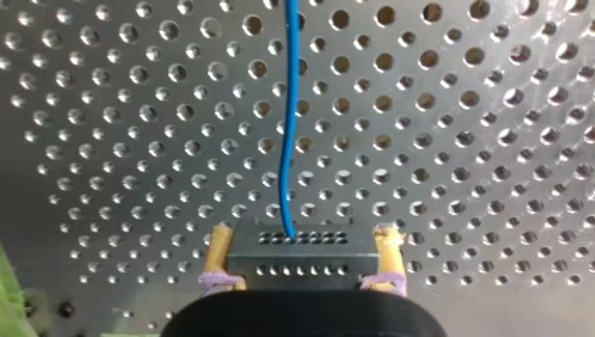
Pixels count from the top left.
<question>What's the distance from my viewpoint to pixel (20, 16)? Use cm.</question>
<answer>I'd estimate 20.3 centimetres.</answer>
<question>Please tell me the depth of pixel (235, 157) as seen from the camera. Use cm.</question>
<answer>About 22.8 centimetres.</answer>
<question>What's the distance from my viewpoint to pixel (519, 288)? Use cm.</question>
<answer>Around 25.2 centimetres.</answer>
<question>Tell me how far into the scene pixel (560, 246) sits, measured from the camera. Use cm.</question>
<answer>I'd say 23.6 centimetres.</answer>
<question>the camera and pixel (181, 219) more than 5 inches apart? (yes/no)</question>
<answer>yes</answer>
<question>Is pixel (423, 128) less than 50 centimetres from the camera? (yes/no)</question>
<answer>yes</answer>
